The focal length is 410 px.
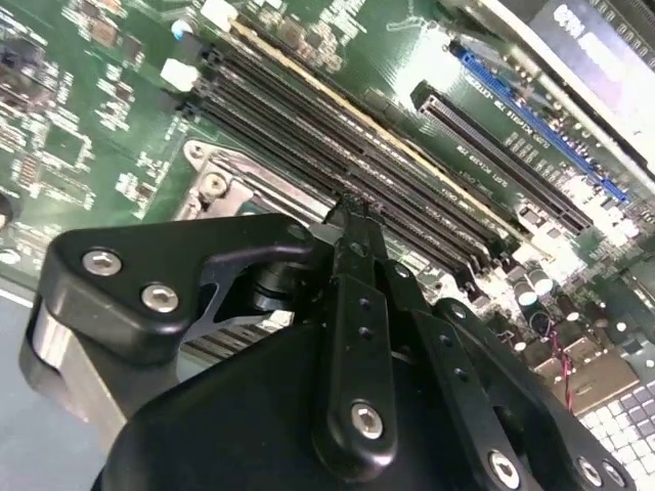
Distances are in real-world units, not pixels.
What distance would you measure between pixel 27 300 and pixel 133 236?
17.0cm

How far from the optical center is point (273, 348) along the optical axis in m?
0.077

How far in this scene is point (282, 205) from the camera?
0.170 metres

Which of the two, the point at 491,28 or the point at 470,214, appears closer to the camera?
the point at 491,28

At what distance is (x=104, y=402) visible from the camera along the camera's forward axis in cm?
6.3

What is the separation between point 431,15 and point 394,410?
0.405ft

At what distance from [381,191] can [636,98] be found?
0.095 meters

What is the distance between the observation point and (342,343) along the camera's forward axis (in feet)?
0.251

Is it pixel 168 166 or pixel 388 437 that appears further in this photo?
pixel 168 166

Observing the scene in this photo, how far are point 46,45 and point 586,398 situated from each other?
0.888ft

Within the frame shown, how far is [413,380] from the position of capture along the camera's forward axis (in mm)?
86

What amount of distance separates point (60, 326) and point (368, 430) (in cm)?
5.4

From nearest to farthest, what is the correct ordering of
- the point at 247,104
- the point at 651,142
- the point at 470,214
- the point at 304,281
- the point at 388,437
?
the point at 388,437 → the point at 651,142 → the point at 304,281 → the point at 247,104 → the point at 470,214

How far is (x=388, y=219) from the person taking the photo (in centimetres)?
17.4

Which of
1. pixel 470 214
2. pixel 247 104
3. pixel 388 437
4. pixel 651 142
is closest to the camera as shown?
pixel 388 437

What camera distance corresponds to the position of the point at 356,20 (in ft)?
0.439

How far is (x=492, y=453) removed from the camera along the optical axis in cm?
6.6

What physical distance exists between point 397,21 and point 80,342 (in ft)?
0.424

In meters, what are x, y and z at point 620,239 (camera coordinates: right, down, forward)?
(0.131, -0.002, 0.179)

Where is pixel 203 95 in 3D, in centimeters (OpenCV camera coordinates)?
(-4.3, -5.2, 14.2)

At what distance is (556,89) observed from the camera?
78 mm

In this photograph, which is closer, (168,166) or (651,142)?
(651,142)

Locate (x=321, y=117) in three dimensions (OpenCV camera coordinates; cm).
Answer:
(-0.1, -4.7, 14.9)
